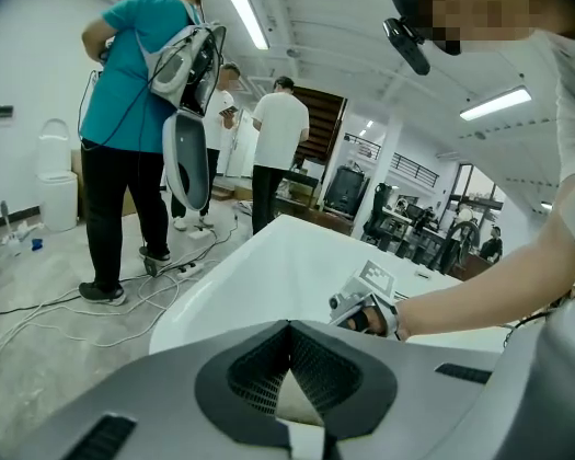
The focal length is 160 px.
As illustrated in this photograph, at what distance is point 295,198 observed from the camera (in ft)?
10.59

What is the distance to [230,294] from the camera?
0.26 metres

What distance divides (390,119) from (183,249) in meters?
3.77

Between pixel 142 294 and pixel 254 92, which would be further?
pixel 254 92

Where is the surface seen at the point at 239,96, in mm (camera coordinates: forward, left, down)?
(3416, 1166, -3287)

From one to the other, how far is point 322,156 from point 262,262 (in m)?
4.96

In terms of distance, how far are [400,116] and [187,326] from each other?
3925mm

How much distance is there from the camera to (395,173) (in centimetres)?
569.9

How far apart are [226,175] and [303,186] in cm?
240.7

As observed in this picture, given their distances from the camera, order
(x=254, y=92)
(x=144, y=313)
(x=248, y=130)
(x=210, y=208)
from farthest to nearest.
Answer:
(x=248, y=130) > (x=254, y=92) > (x=210, y=208) > (x=144, y=313)

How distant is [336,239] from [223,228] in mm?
1506

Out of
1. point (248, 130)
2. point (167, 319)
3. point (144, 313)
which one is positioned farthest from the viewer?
point (248, 130)

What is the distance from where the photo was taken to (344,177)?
322.1 centimetres

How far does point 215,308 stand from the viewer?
0.21 metres

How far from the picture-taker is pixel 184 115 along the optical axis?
55.4 cm

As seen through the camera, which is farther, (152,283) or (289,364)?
(152,283)

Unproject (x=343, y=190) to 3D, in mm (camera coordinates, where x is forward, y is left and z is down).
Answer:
(3269, -1138, -826)

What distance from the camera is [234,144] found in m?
4.12

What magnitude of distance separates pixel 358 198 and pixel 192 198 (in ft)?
10.50

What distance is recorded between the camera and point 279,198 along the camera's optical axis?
2890 millimetres

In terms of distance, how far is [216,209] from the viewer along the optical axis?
2.36 meters

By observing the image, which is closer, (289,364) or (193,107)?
(289,364)

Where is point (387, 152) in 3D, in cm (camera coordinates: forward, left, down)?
(265.7, -181.8, -144.1)
